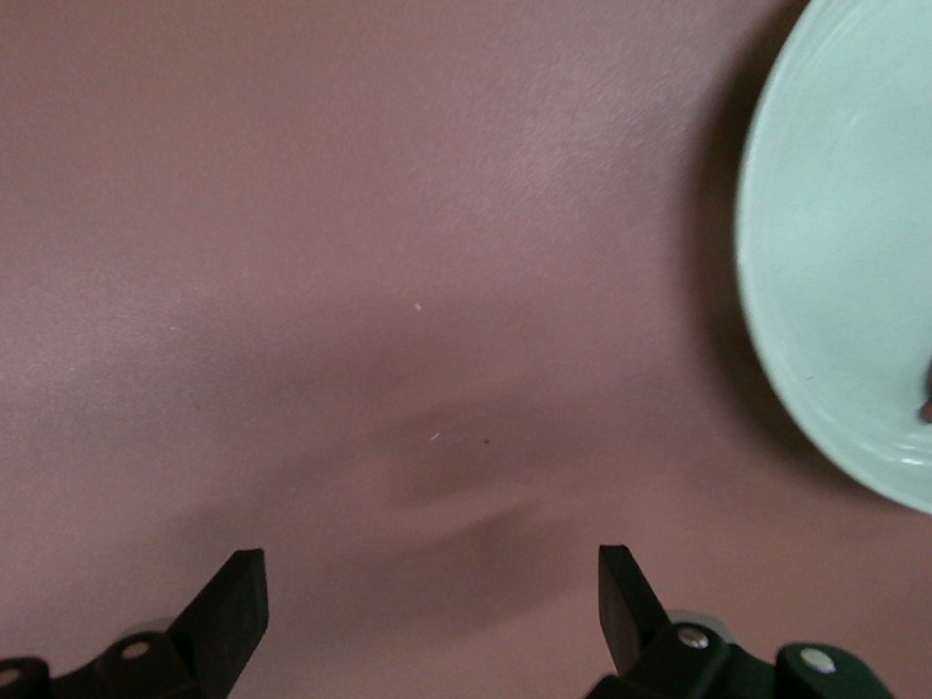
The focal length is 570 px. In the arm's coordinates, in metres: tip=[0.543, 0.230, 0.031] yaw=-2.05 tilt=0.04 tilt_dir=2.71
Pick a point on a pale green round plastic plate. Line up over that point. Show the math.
Pale green round plastic plate: at (836, 174)
Where the gripper would land: (437, 502)
Gap right in the picture ≈ 0.132 m
Gap up in the picture ≈ 0.113 m
Picture right, in the arm's axes = (cos(yaw), sin(yaw)) = (cos(-2.05), sin(-2.05)) = (-0.461, -0.887)
Picture up, in the arm's axes = (-sin(yaw), cos(yaw)) = (0.887, -0.461)
Move = gap right × picture right + gap up × picture up = 0.132 × (-0.461, -0.887) + 0.113 × (0.887, -0.461) = (0.039, -0.169) m
Goal = tip + move = (0.543, 0.230) + (0.039, -0.169) = (0.582, 0.061) m
Distance to move = √(0.039² + (-0.169)²) = 0.173 m
Lined up before the move (within 0.02 m)? 0.173 ≥ 0.02, so no
